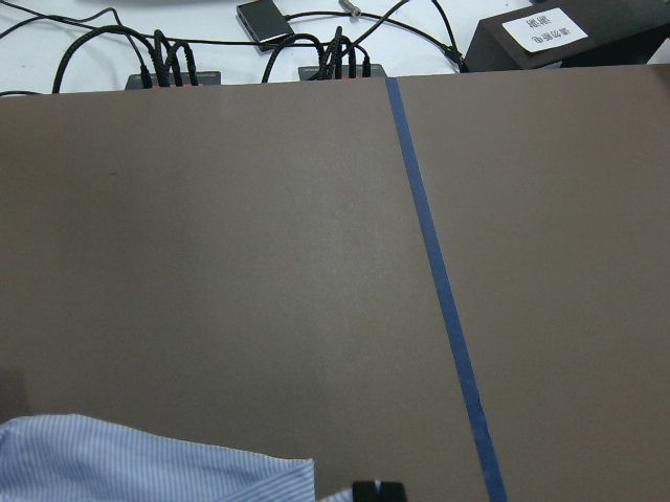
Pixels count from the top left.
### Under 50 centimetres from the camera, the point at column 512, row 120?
yes

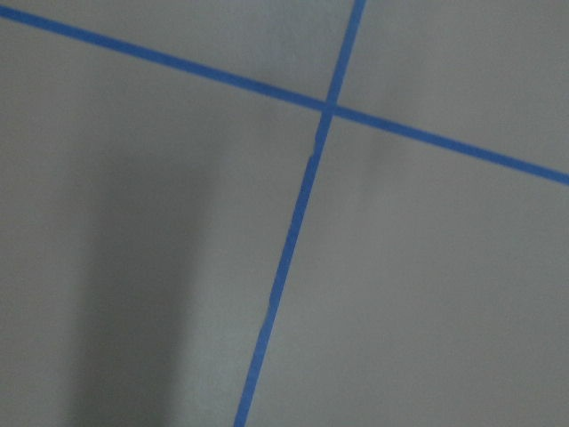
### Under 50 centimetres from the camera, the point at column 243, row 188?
yes

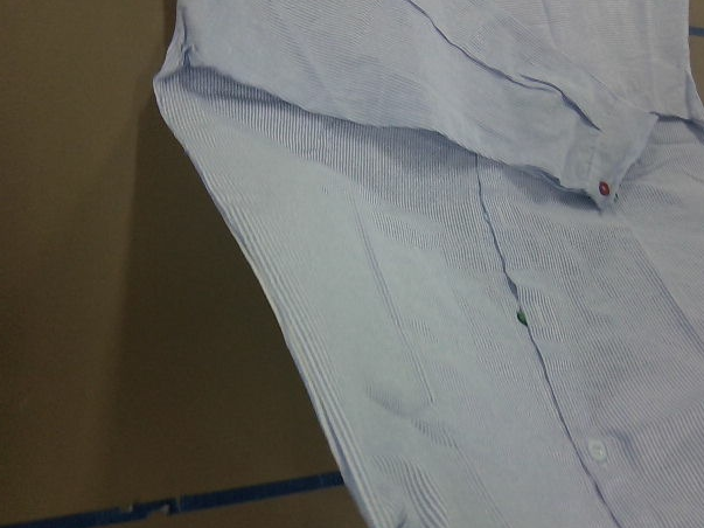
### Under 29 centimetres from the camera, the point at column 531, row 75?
no

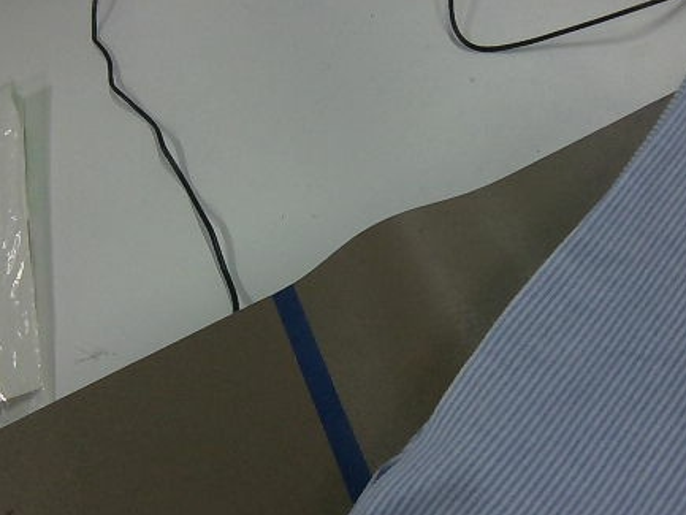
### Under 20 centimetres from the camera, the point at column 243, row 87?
no

